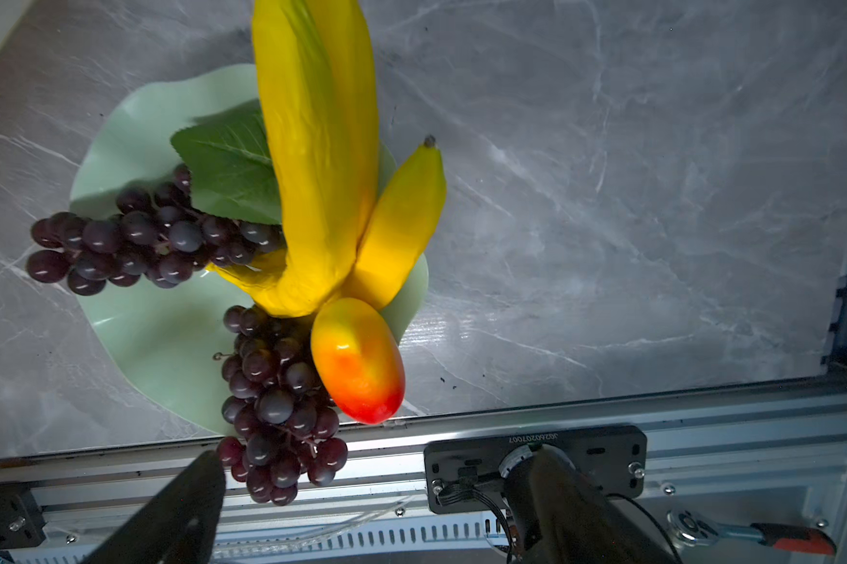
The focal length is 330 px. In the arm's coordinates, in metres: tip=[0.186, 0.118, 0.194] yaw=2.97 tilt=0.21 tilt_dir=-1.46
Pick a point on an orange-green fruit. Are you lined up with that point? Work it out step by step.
Orange-green fruit: pixel (356, 354)
Spot straight below the gripper: (387, 344)
Gap right in the picture ≈ -0.015 m
Gap up in the picture ≈ -0.001 m
Picture right, in the arm's axes = (cos(yaw), sin(yaw)) = (cos(2.97), sin(2.97)) = (-0.985, 0.171)
Picture up, in the arm's axes = (-sin(yaw), cos(yaw)) = (-0.171, -0.985)
Move = gap right × picture right + gap up × picture up = -0.015 × (-0.985, 0.171) + (-0.001) × (-0.171, -0.985) = (0.015, -0.002) m
New position = tip + move = (0.186, 0.118) + (0.015, -0.002) = (0.201, 0.116) m
Distance to move = √(0.015² + (-0.002)²) = 0.015 m
Lined up (within 0.02 m)? 0.015 < 0.02, so yes
